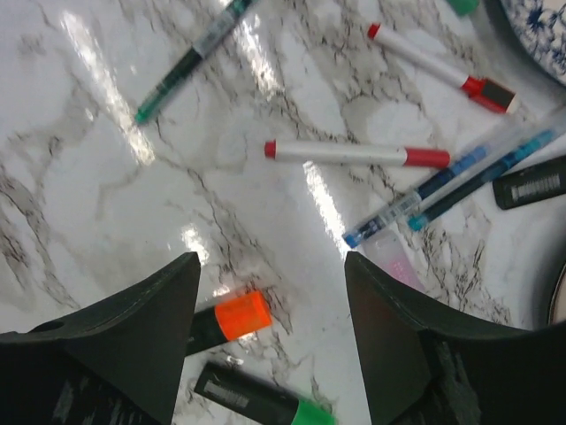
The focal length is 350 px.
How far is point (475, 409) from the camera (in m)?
0.054
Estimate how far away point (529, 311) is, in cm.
26.1
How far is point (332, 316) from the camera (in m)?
0.253
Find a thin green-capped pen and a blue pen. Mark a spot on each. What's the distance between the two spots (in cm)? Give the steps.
Thin green-capped pen: at (225, 22), depth ≈ 21.4 cm
Blue pen: at (405, 205), depth ≈ 23.3 cm
Gap across the image ≈ 16.4 cm
Depth gap = 23.3 − 21.4 = 1.9 cm
Distance = √(gap across the image² + depth gap²) = √(16.4² + 1.9²) = 16.5 cm
